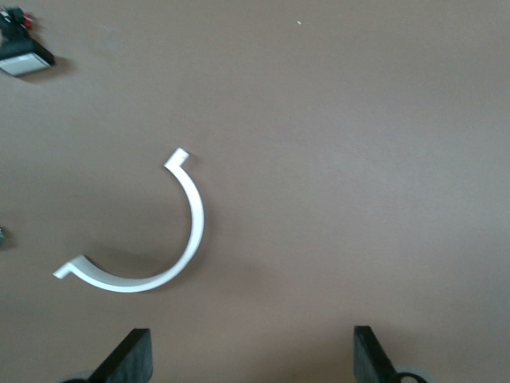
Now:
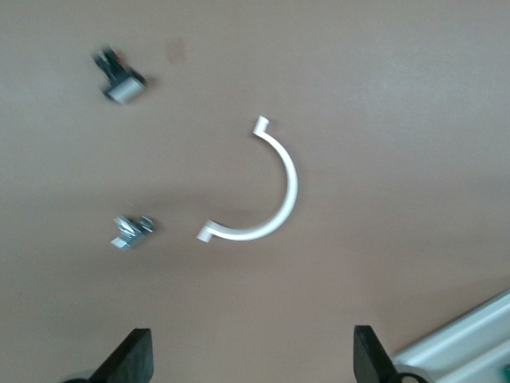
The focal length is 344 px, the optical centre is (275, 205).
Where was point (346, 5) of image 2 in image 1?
[317, 57]
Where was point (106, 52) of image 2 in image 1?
[12, 8]
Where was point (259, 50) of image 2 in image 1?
[203, 72]
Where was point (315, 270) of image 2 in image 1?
[194, 354]
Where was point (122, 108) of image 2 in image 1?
[12, 81]
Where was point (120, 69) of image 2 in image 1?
[23, 35]
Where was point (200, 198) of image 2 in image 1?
[76, 222]
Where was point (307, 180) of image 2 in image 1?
[216, 240]
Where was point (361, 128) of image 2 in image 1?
[298, 198]
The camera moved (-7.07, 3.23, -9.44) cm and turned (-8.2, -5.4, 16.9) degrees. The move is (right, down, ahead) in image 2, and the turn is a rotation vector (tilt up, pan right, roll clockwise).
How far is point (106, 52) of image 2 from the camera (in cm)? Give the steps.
Same point in image 1: (12, 8)
Lens distortion: small
With the camera's turn undone = (12, 8) rotated by (8.2, 5.4, -16.9) degrees = (-9, 40)
Disparity in x = -9 - 106 = -115 px
Pixels from centre = -9 - 275 = -284 px
Depth = (focal length * move right - pixels from centre * move ahead) / disparity = (344 * (-7.07) - (-284) * (-9.44)) / (-115) = (-2432.08 - 2680.96) / (-115) = -5113.04 / (-115) = 44.5 cm
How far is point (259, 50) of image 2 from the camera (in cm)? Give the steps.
Same point in image 1: (203, 72)
Lens distortion: small
With the camera's turn undone = (203, 72) rotated by (8.2, 5.4, -16.9) degrees = (188, 40)
Disparity in x = 188 - 259 = -71 px
Pixels from centre = 188 - 275 = -87 px
Depth = (focal length * move right - pixels from centre * move ahead) / disparity = (344 * (-7.07) - (-87) * (-9.44)) / (-71) = (-2432.08 - 821.28) / (-71) = -3253.36 / (-71) = 45.8 cm
